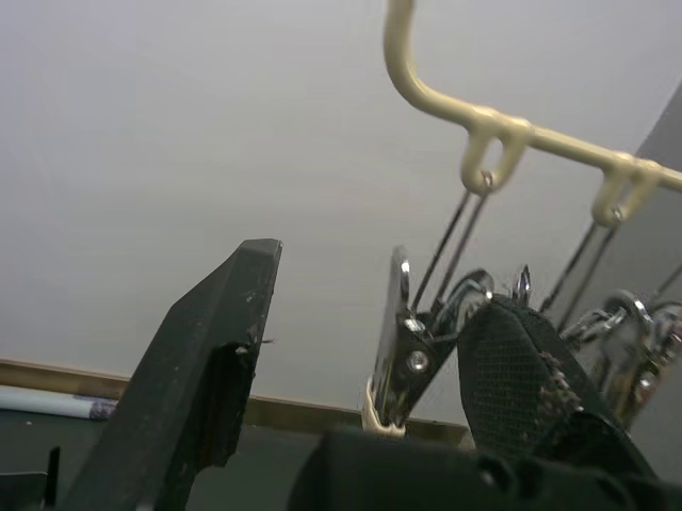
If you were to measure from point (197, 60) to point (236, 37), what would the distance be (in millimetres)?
60

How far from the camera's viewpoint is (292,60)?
56.3cm

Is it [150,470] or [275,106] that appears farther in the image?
[275,106]

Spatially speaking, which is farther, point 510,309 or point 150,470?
point 510,309

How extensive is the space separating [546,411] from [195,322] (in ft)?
0.189

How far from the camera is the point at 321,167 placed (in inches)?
24.90

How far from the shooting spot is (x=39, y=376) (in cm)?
77.7

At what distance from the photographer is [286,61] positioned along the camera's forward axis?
563mm

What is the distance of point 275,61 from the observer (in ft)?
1.846

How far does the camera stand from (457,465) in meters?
0.046

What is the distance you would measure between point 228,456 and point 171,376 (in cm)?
1.9

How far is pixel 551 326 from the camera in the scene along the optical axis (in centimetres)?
8.0

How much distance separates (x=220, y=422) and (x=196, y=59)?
0.594 metres

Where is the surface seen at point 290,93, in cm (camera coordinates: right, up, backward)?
(-6.6, 22.7, -58.3)

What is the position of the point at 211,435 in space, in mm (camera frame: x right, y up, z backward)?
(-20, -28, -66)

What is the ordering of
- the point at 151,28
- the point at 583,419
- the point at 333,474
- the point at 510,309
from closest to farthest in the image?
1. the point at 333,474
2. the point at 583,419
3. the point at 510,309
4. the point at 151,28

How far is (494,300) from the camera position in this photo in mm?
90

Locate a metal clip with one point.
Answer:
[401, 351]
